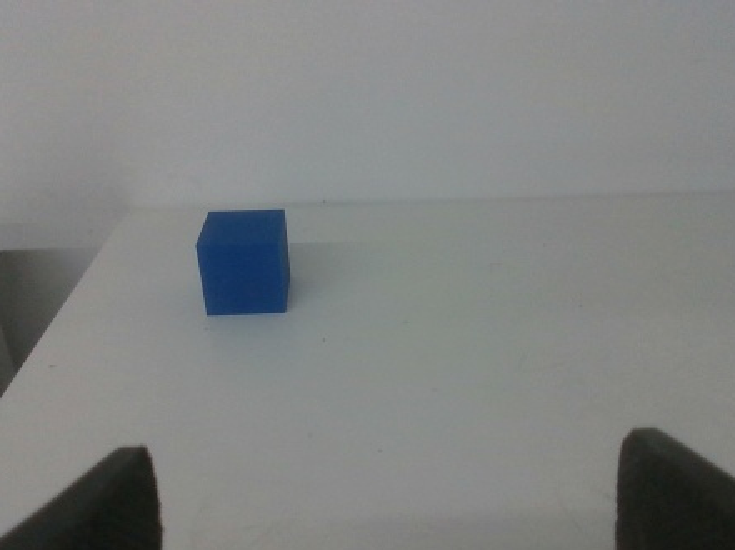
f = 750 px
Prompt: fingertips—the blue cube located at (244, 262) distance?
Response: The blue cube located at (244, 262) lies roughly 14.5 in from the fingertips.

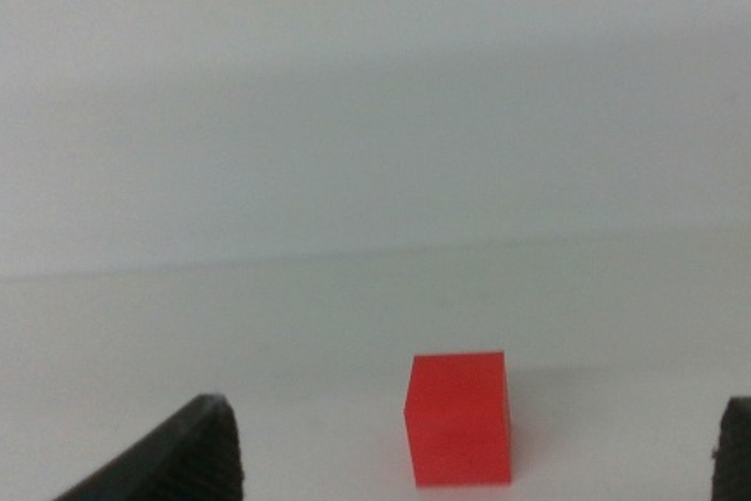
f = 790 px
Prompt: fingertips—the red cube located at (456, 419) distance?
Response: The red cube located at (456, 419) lies roughly 10.6 in from the fingertips.

